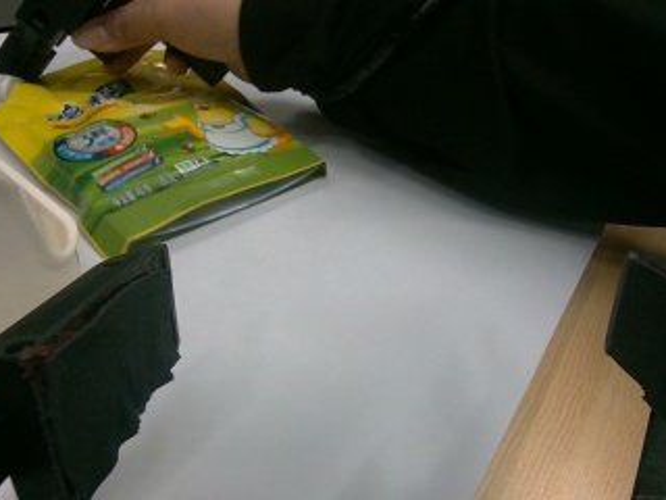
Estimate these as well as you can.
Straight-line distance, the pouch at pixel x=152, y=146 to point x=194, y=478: 17.4 cm.
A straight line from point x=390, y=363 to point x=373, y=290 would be 4.1 cm long.
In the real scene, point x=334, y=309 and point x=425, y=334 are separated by 4.2 cm, point to point.
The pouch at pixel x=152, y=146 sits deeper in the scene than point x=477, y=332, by 4.6 cm.
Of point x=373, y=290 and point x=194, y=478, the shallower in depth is point x=194, y=478.
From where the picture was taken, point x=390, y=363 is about 18.4 cm away.
